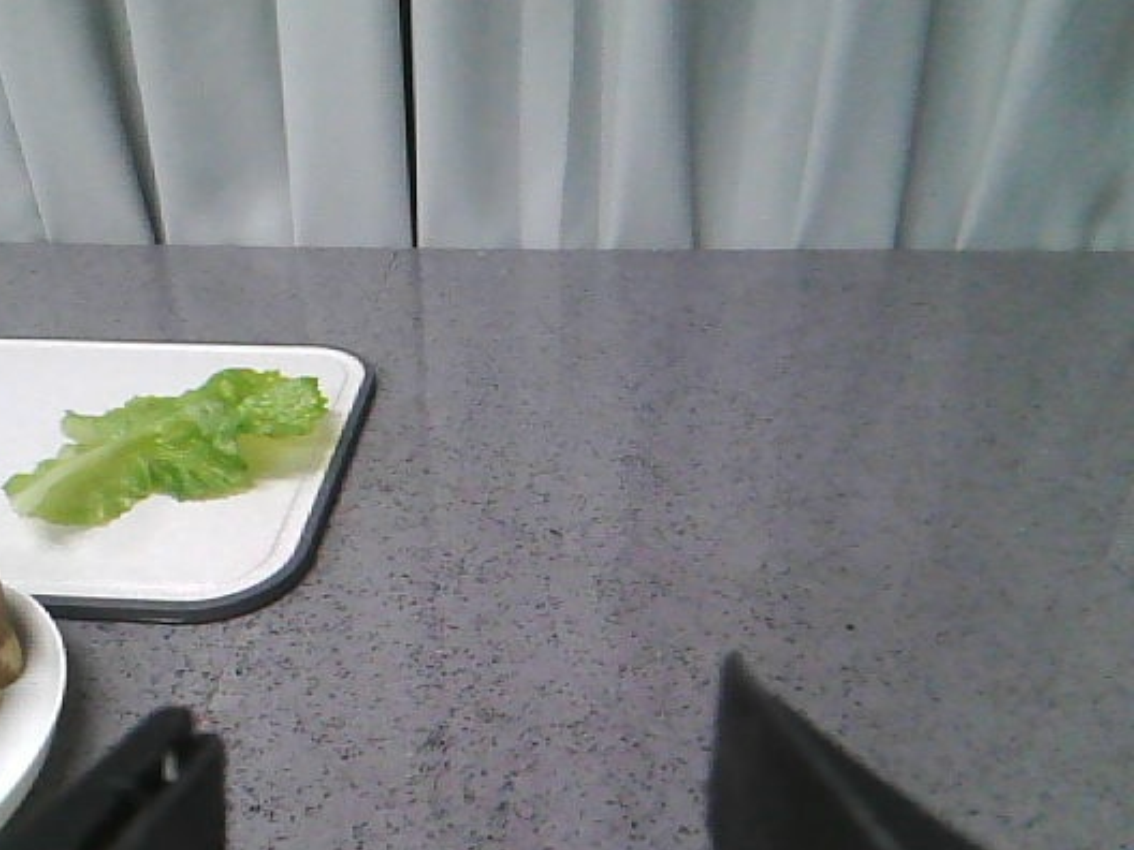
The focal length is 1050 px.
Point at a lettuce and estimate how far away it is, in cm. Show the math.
Position in the image: (157, 445)
Edges: (4, 493), (325, 406)
Size in the image = √((325 − 4)² + (493 − 406)²) = 333 px
Physical size ≈ 14.9 cm
Depth = focal length × physical size / size in the image = 1050 × 14.9 / 333 = 47.0 cm
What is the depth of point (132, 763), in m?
0.10
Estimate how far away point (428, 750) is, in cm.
36.2
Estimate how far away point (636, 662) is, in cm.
39.5
